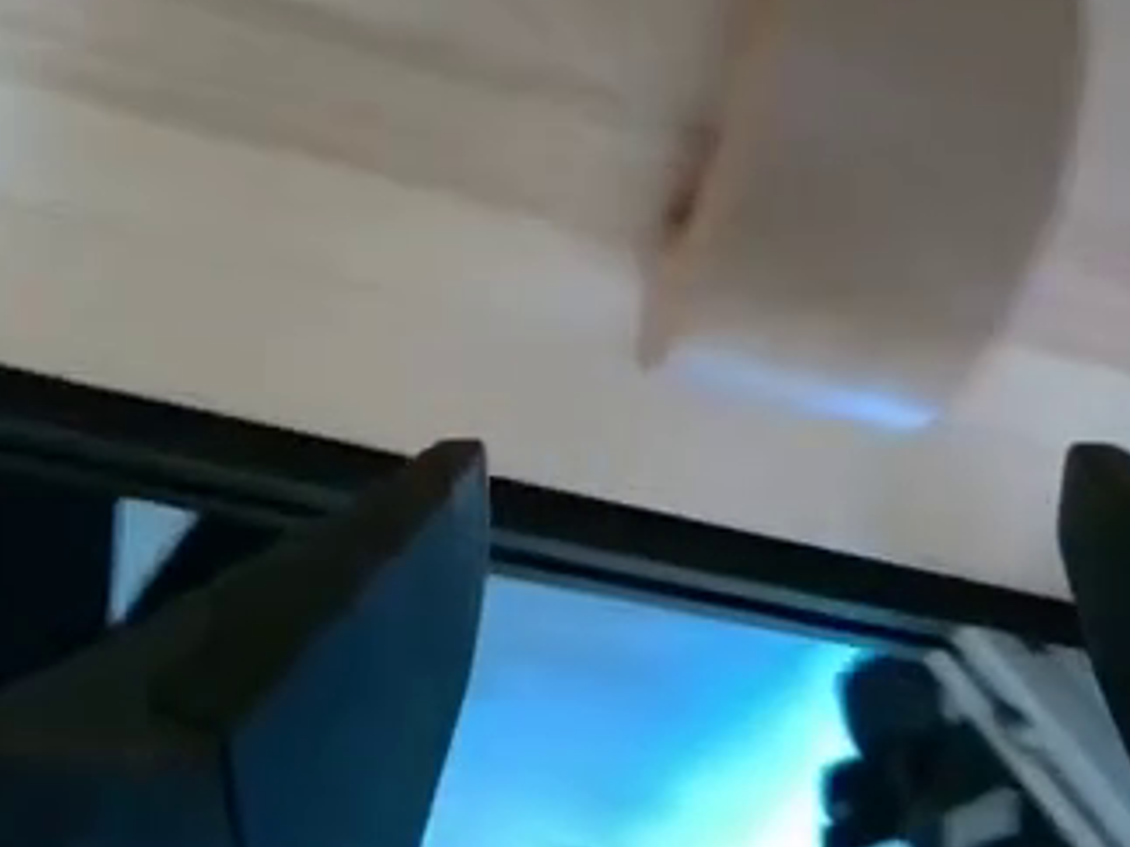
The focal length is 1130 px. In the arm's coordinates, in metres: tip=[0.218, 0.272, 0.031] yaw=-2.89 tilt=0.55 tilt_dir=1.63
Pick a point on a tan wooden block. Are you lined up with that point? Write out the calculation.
Tan wooden block: at (869, 155)
Going straight down, the gripper lands at: (803, 317)
Offset right in the picture ≈ 0.005 m
Offset up in the picture ≈ 0.015 m
Picture right, in the arm's axes = (cos(yaw), sin(yaw)) = (cos(-2.89), sin(-2.89)) = (-0.969, -0.249)
Picture up, in the arm's axes = (-sin(yaw), cos(yaw)) = (0.249, -0.969)
Move = offset right · picture right + offset up · picture up = 0.005 · (-0.969, -0.249) + 0.015 · (0.249, -0.969) = (-0.001, -0.016) m
Target = tip + move = (0.218, 0.272) + (-0.001, -0.016) = (0.217, 0.256) m
Distance to move = √((-0.001)² + (-0.016)²) = 0.016 m
Lined up (within 0.02 m)? 0.016 < 0.02, so yes
